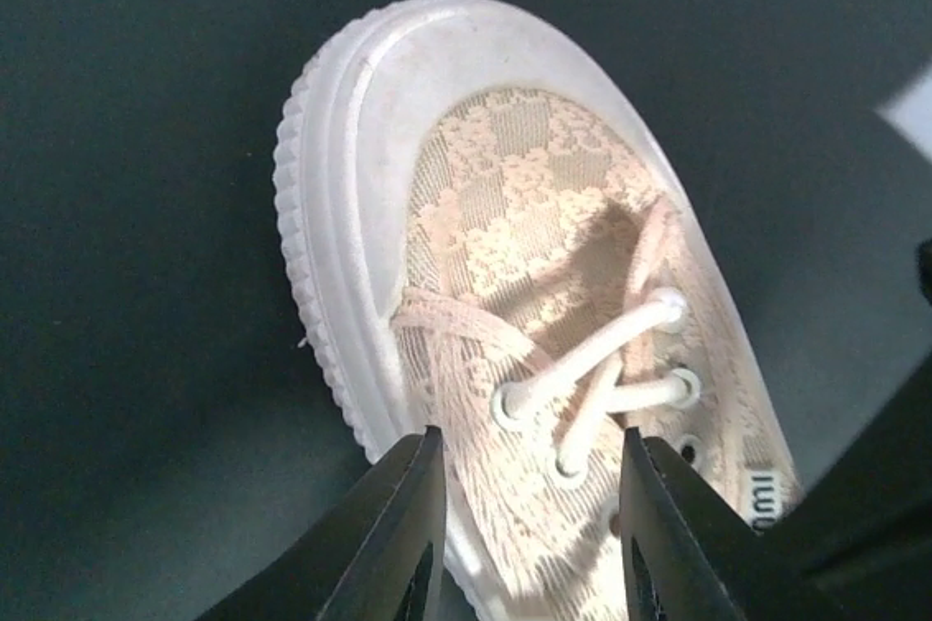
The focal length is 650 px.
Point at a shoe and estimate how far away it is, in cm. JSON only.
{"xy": [506, 280], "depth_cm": 14.5}
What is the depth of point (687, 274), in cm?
15.0
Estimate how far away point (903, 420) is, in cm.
11.1
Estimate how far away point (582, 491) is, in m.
0.123
